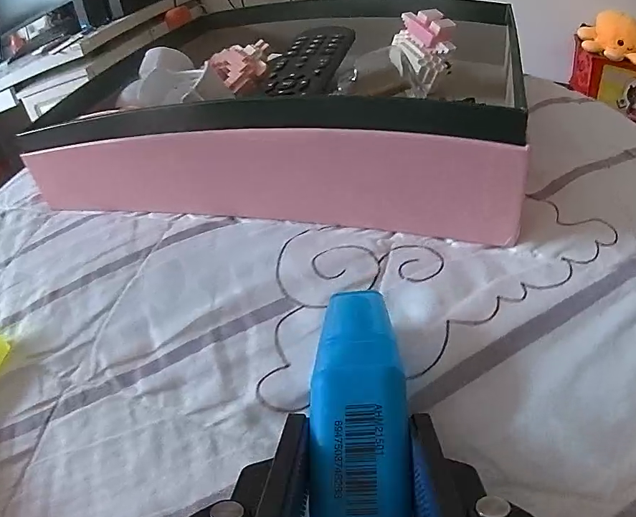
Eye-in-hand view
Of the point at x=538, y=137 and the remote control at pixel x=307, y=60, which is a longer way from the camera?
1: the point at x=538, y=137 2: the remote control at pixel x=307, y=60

2

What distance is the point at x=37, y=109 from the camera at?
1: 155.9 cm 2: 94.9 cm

2

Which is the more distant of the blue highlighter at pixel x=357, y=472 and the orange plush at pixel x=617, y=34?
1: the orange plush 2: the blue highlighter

1

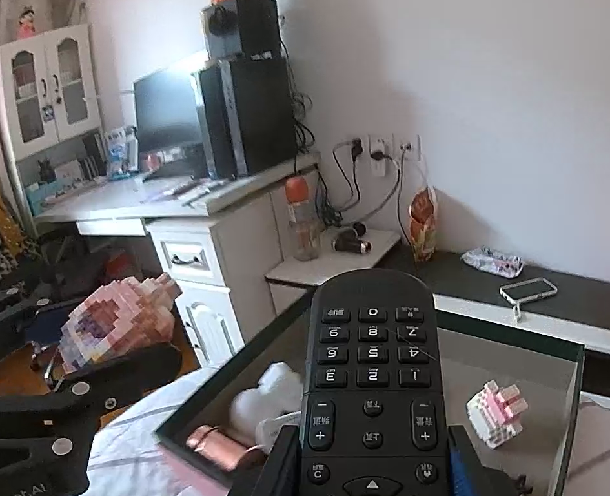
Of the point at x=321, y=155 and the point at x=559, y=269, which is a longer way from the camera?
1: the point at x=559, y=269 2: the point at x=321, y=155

2

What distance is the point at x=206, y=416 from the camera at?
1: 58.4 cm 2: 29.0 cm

2

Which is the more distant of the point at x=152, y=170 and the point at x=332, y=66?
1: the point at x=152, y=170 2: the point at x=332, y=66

1

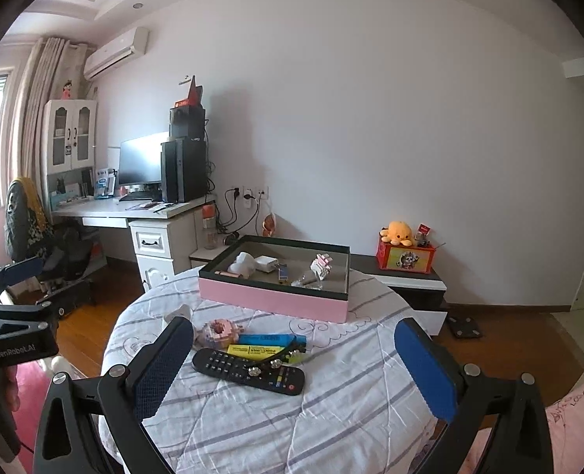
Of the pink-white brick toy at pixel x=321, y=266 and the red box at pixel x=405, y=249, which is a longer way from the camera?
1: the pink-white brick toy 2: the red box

2

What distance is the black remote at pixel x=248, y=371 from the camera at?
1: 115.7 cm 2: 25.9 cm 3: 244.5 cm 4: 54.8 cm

2

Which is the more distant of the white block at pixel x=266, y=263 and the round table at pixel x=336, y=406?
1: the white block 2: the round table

1

